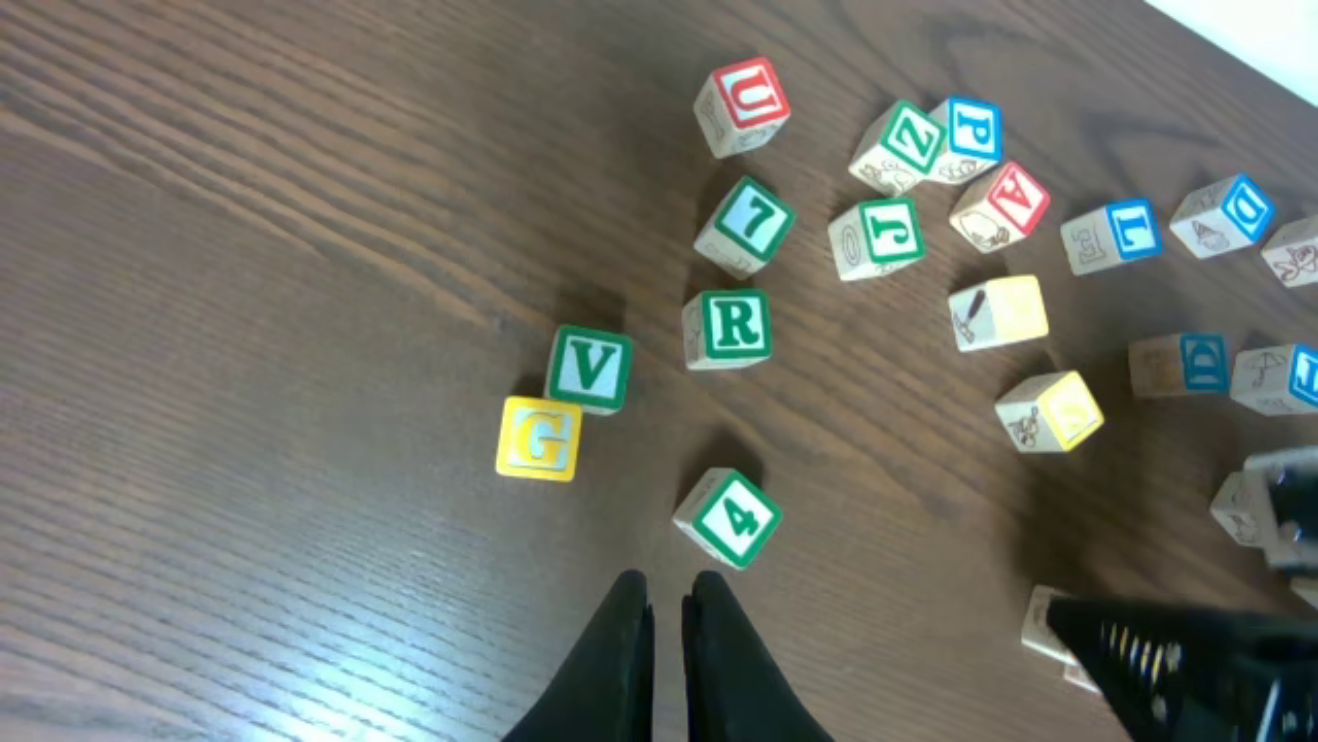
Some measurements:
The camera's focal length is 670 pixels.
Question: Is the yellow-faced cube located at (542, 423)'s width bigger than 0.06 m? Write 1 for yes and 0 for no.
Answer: 0

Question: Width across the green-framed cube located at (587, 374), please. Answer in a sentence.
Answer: A gripper closing on the green-framed cube located at (587, 374) needs an opening of about 0.032 m.

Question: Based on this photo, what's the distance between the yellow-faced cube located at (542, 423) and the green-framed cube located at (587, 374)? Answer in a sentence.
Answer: The real-world distance between the yellow-faced cube located at (542, 423) and the green-framed cube located at (587, 374) is approximately 0.026 m.

